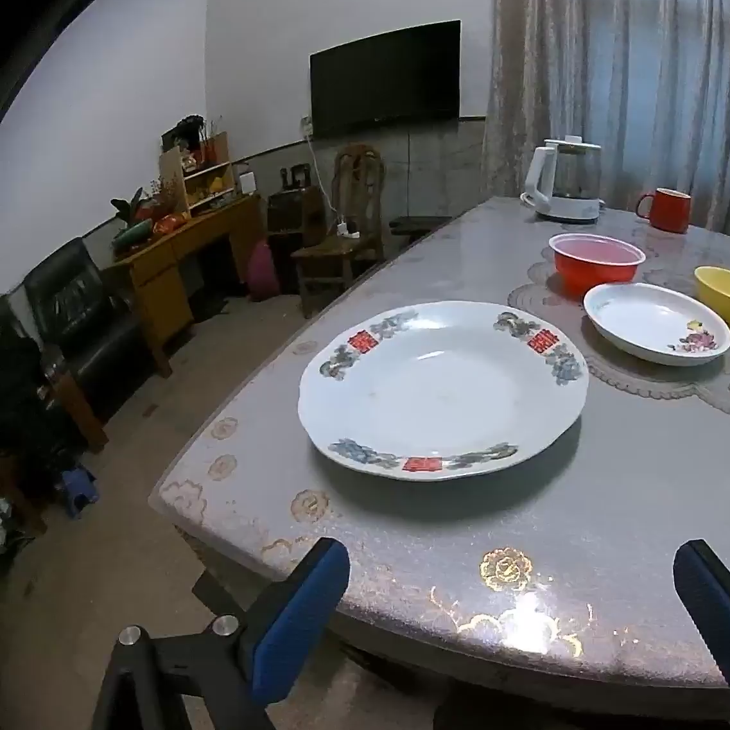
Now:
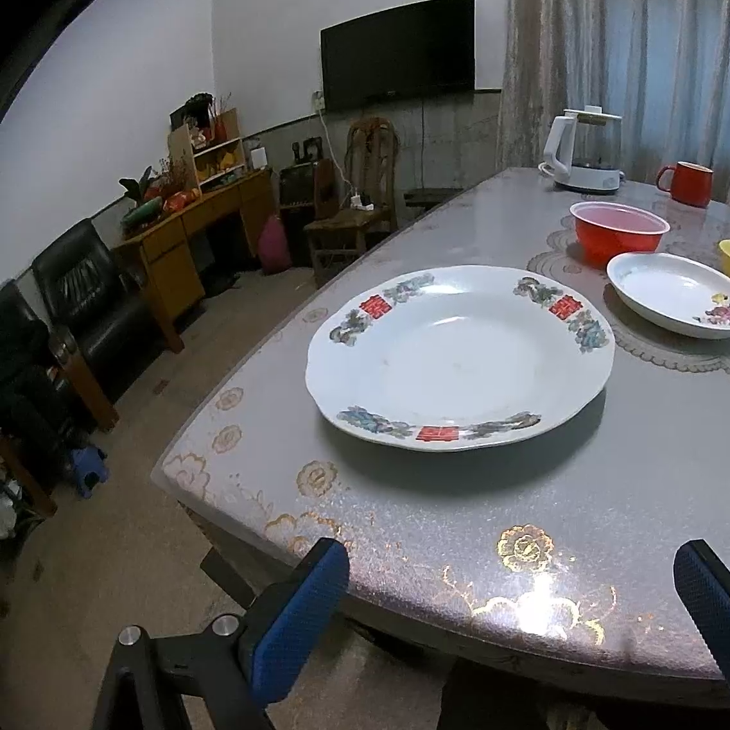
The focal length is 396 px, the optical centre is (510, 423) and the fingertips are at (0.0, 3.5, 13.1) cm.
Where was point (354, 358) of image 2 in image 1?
[343, 392]
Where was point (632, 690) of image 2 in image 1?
[619, 705]
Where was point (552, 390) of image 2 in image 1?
[530, 421]
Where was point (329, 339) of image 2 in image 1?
[319, 373]
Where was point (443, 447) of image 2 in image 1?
[428, 476]
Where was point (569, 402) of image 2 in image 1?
[545, 433]
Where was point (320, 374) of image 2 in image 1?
[311, 407]
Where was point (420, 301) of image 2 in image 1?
[405, 336]
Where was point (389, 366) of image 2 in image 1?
[377, 399]
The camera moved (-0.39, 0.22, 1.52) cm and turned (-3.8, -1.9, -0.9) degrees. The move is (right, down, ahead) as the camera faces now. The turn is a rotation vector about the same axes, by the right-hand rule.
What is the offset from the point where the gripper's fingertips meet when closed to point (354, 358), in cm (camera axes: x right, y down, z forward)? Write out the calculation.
Same point in image 1: (343, 392)
Lens distortion: small
Without the rotation = (343, 392) rotated by (3.8, 1.9, 0.9) degrees = (358, 363)
Disparity in y = 363 - 358 = 5 px, too small to triangulate
Depth ≈ 25.5 cm
Right of the camera ≈ -10.8 cm
Down from the camera ≈ -4.5 cm
Offset = (right, down, depth) - fingertips = (-10.8, -4.5, 25.5) - (0.0, 3.5, 13.1) = (-10.8, -8.0, 12.4) cm
Between the fingers? no
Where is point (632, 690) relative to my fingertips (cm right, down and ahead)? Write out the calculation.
Same point in image 1: (619, 705)
Lens distortion: too large to triangulate
Depth ≈ 17.0 cm
Right of the camera ≈ 6.5 cm
Down from the camera ≈ 14.3 cm
Offset = (right, down, depth) - fingertips = (6.5, 14.3, 17.0) - (0.0, 3.5, 13.1) = (6.5, 10.8, 3.9) cm
Between the fingers? no
